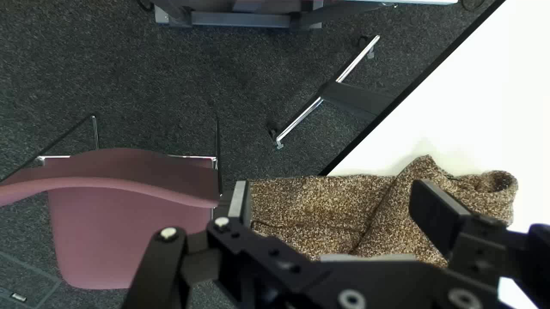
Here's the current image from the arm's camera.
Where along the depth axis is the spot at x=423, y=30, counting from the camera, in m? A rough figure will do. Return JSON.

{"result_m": 1.30}

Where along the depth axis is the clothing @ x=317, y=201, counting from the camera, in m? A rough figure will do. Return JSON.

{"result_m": 0.59}

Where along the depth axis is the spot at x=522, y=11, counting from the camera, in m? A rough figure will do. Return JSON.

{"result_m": 0.55}

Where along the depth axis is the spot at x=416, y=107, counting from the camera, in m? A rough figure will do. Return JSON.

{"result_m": 0.57}

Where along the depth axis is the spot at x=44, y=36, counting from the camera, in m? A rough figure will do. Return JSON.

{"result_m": 1.05}

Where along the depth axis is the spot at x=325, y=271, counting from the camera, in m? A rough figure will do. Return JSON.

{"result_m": 0.08}

